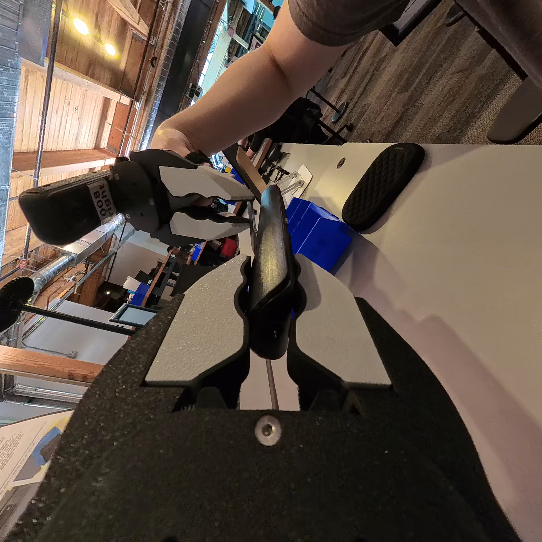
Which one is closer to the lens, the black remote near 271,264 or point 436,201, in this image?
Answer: The black remote near 271,264
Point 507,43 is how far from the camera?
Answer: Approximately 22.3 cm
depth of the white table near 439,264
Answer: Approximately 31.0 cm
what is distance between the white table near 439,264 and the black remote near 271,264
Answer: Approximately 30.9 cm
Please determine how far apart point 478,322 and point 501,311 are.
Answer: Approximately 2.3 cm
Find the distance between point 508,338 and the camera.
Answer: Approximately 22.3 cm
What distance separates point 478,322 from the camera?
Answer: Approximately 24.8 cm
